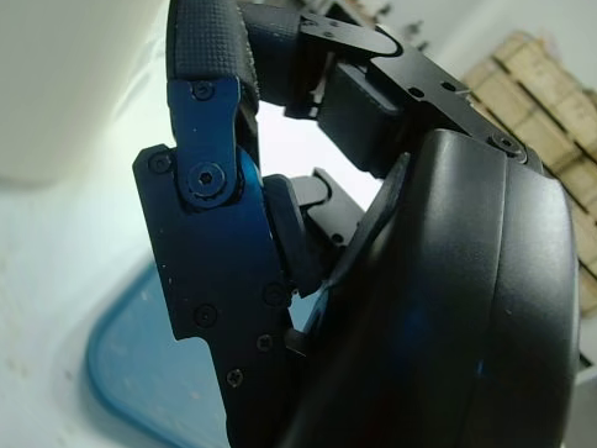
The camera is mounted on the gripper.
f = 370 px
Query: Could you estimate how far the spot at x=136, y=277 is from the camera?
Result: Roughly 231 mm.
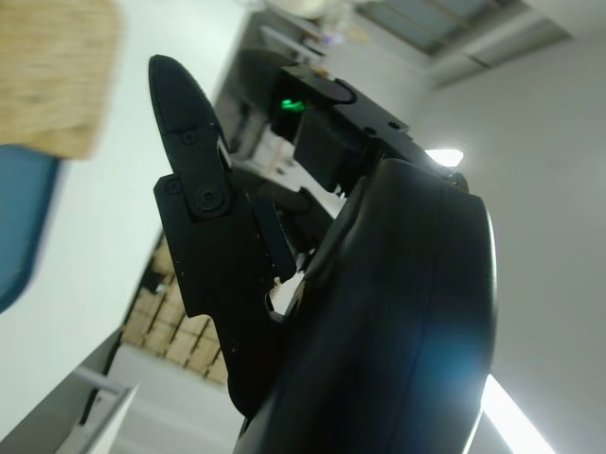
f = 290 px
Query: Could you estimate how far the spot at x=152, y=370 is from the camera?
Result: Roughly 3103 mm.
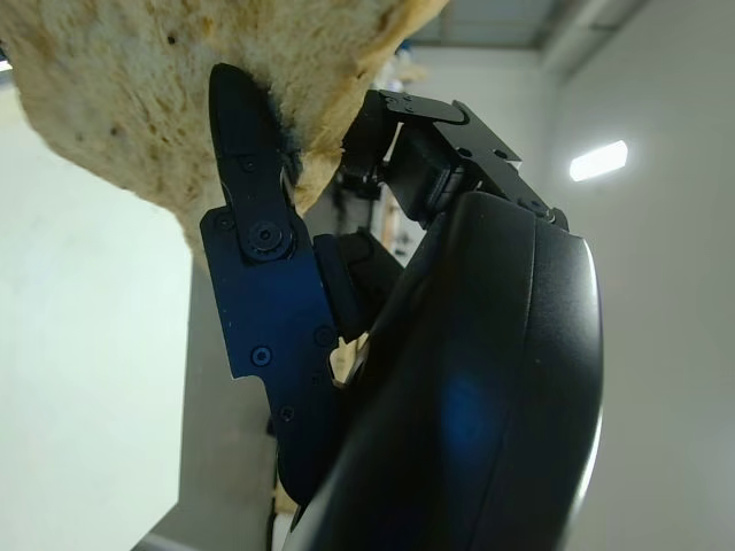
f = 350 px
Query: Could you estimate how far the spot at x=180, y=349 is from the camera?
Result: Roughly 621 mm.
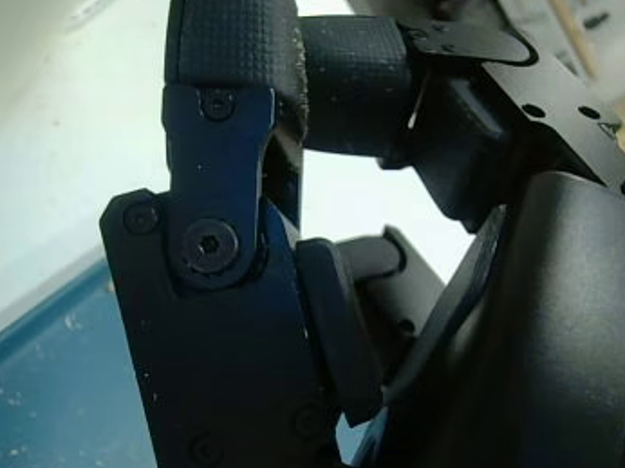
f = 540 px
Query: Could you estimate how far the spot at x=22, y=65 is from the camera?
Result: Roughly 224 mm.
